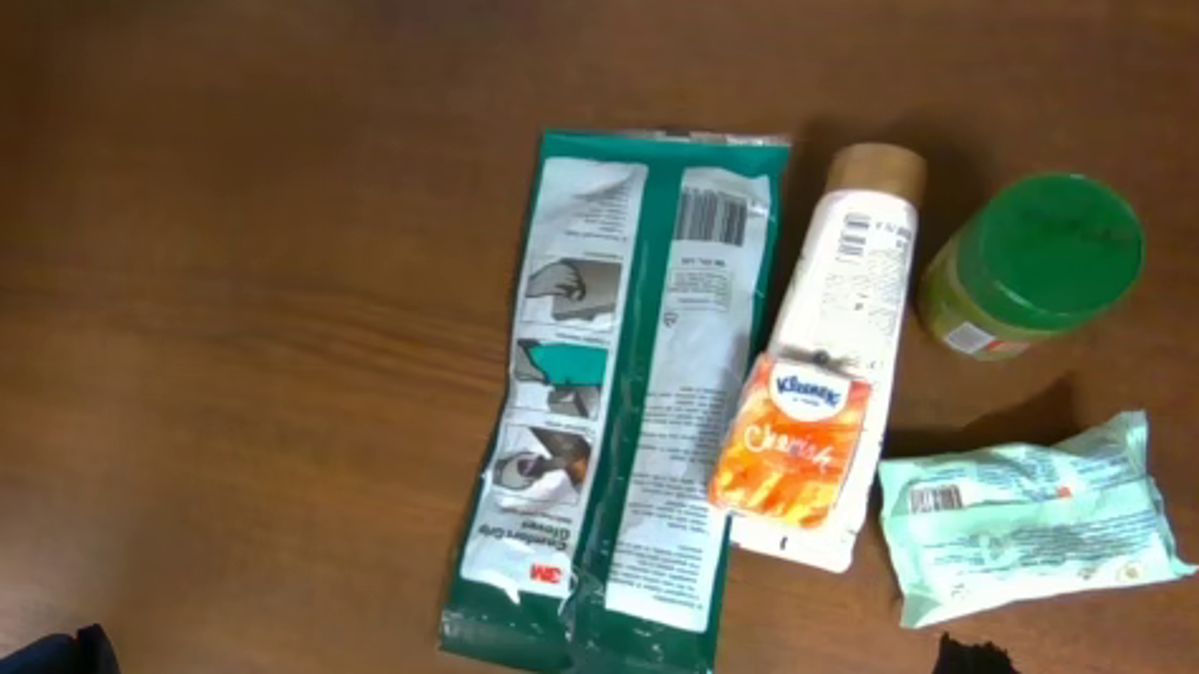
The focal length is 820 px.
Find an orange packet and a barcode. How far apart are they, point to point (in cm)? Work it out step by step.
Orange packet: at (798, 420), depth ≈ 38.4 cm
Barcode: at (710, 223), depth ≈ 43.9 cm
Gap across the image ≈ 10.7 cm
Depth gap = 43.9 - 38.4 = 5.5 cm
Total distance = √(gap across the image² + depth gap²) = √(10.7² + 5.5²) = 12.0 cm
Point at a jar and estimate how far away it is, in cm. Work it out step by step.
Position in the image: (1041, 263)
Opposite edges: (983, 210), (1076, 326)
Size in the image = √((1076 - 983)² + (326 - 210)²) = 149 px
True size ≈ 6.3 cm
Distance from the camera = focal length · true size / size in the image = 820 · 6.3 / 149 = 34.7 cm
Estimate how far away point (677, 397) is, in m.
0.420
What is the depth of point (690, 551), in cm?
40.3
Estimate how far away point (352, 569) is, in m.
0.457
